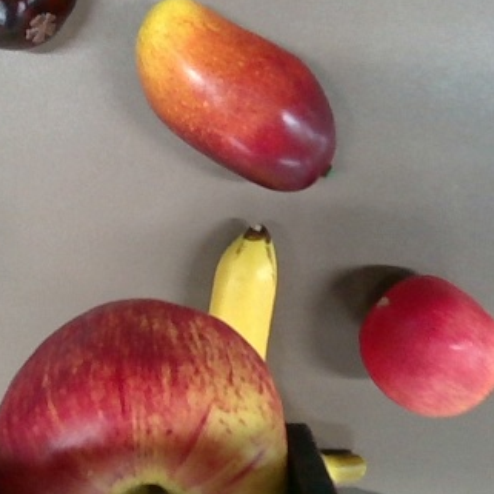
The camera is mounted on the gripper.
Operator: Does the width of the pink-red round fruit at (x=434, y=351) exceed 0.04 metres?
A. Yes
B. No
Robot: A
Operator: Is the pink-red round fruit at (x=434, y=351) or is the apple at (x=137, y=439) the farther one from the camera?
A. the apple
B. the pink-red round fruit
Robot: B
